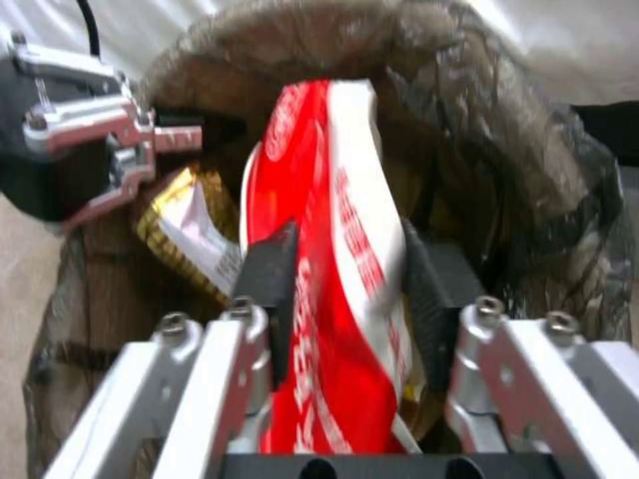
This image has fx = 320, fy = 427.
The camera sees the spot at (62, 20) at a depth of 13.6 inches.
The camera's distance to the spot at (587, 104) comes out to 16.0 inches.
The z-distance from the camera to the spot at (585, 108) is 16.2 inches.
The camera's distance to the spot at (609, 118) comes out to 16.3 inches.
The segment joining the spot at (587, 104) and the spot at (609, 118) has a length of 1.5 inches.
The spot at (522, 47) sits 14.7 inches from the camera.
